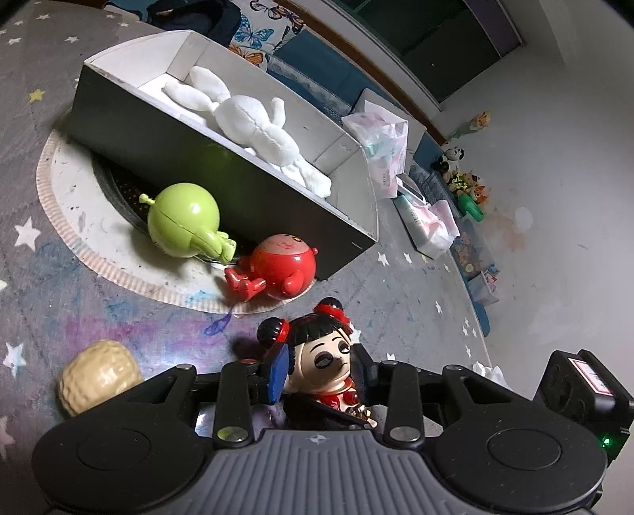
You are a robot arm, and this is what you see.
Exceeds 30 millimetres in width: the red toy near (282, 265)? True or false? true
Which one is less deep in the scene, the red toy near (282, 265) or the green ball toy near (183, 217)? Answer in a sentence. The green ball toy sits closer.
